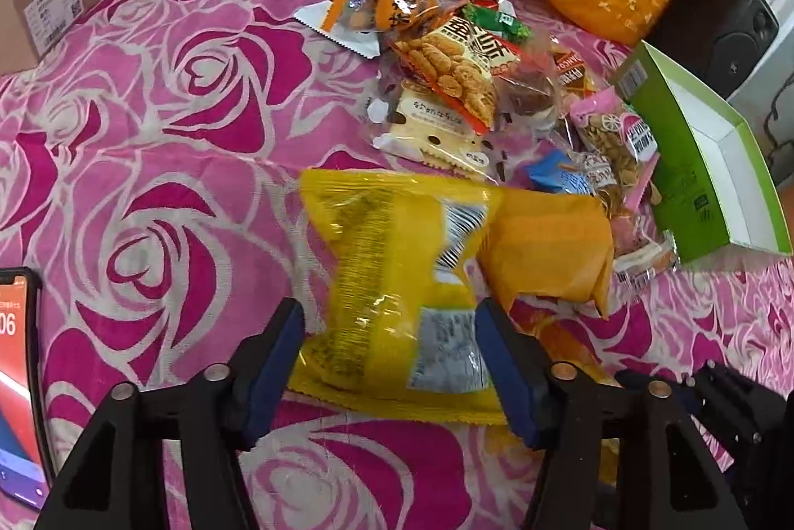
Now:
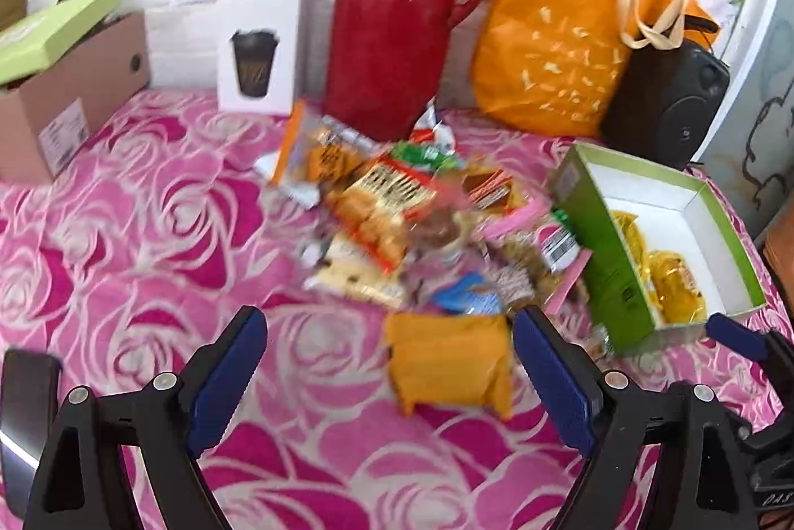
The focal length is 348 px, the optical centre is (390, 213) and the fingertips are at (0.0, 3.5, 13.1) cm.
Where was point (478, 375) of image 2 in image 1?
[585, 265]
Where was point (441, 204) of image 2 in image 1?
[527, 69]
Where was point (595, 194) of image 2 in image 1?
[669, 97]
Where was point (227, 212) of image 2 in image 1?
[261, 64]
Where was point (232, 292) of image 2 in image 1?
[273, 155]
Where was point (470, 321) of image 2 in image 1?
[573, 200]
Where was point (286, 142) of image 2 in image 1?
out of view
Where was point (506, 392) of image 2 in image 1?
[607, 287]
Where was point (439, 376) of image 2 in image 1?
[545, 263]
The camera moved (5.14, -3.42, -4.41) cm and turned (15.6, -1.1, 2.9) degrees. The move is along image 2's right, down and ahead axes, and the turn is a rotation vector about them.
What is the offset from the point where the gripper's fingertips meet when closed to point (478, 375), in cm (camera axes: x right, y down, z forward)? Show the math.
In image 1: (585, 265)
Lens distortion: too large to triangulate
Depth by eye ≈ 17.9 cm
Right of the camera ≈ 5.1 cm
Down from the camera ≈ 9.3 cm
From the fingertips = (right, down, depth) − fingertips = (5.1, 9.3, 17.9) − (0.0, 3.5, 13.1) = (5.1, 5.8, 4.8) cm
Between the fingers? no
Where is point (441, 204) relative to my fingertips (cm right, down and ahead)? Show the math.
In image 1: (527, 69)
Lens distortion: too large to triangulate
Depth by eye ≈ 25.4 cm
Right of the camera = (x − centre x) × depth ÷ focal length = (441 − 390) × 25.4 ÷ 348 = 3.7 cm
Down from the camera = (y − centre y) × depth ÷ focal length = (204 − 213) × 25.4 ÷ 348 = -0.7 cm
From the fingertips = (right, down, depth) − fingertips = (3.7, -0.7, 25.4) − (0.0, 3.5, 13.1) = (3.7, -4.2, 12.3) cm
Between the fingers? no
